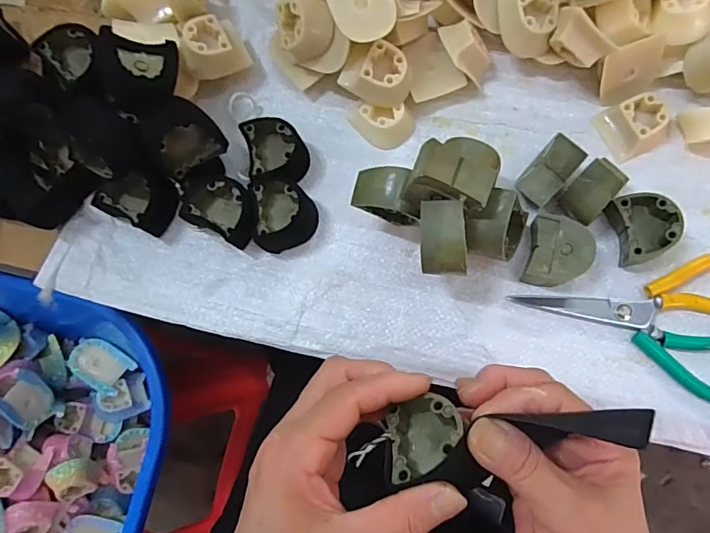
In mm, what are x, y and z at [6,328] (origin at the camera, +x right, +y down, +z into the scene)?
(-342, 64, 491)

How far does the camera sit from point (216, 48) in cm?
36.6

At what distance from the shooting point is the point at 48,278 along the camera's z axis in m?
0.37

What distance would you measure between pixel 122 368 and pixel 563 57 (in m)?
0.50

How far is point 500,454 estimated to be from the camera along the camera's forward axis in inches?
8.04

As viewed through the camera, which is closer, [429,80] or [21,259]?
[429,80]

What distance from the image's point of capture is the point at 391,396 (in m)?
0.23

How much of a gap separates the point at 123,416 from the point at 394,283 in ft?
1.13

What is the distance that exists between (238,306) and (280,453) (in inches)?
6.54

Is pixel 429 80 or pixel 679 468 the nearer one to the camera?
pixel 429 80

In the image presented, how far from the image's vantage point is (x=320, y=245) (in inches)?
14.36

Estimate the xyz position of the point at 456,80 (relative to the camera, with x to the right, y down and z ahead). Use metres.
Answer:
(0.078, -0.138, 0.365)

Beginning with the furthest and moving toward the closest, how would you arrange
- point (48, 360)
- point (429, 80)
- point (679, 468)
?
point (679, 468) → point (48, 360) → point (429, 80)

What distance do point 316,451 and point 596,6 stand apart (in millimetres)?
340

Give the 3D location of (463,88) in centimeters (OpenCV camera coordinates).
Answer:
(8.5, -13.5, 37.3)

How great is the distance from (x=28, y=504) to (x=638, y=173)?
1.983ft

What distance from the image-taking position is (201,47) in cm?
36.4

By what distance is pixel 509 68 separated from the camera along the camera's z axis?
14.96 inches

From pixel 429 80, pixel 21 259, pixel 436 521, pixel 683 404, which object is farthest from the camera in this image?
pixel 21 259

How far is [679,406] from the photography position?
0.996 ft

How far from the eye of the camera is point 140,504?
0.39 m

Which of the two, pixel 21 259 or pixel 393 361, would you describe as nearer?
pixel 393 361

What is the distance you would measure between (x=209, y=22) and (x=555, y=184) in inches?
10.79
